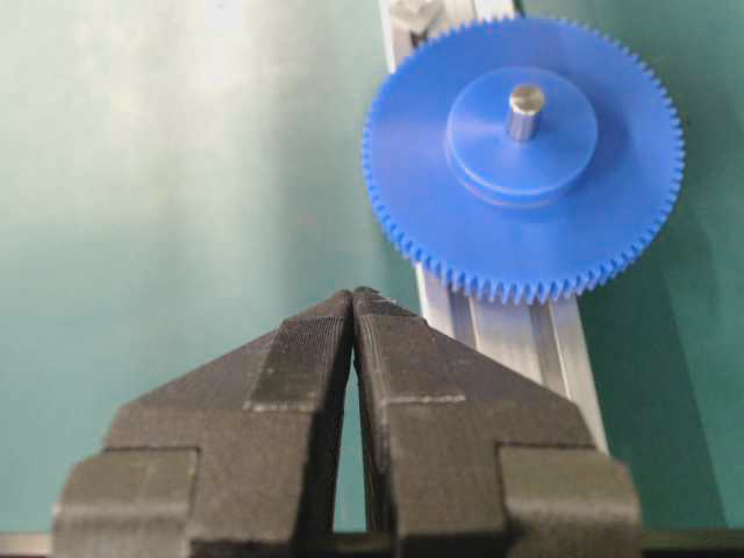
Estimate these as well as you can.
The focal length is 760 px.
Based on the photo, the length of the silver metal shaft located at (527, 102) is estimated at 2.1 centimeters.
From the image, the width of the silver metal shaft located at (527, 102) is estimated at 1.1 centimeters.
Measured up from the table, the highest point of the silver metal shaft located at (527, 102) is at 8.1 centimeters.
